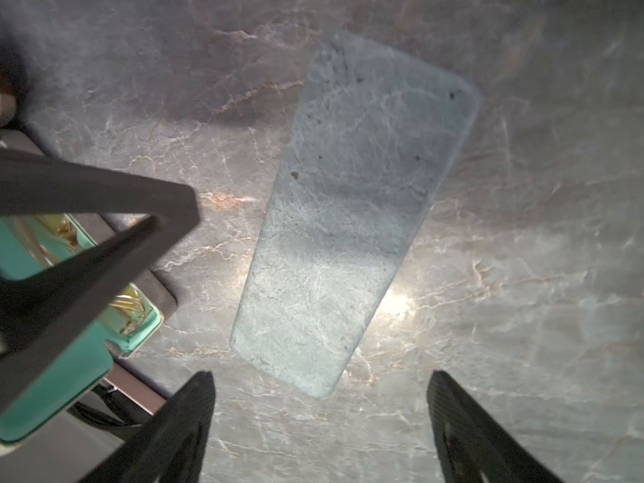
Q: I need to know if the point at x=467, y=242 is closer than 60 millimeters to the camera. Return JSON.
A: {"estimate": false}
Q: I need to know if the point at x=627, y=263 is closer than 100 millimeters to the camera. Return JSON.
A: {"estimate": false}
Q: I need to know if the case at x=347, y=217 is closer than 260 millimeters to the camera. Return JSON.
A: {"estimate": true}
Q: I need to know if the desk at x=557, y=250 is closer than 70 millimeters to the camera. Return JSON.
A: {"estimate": false}
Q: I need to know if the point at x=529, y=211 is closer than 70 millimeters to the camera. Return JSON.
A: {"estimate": false}
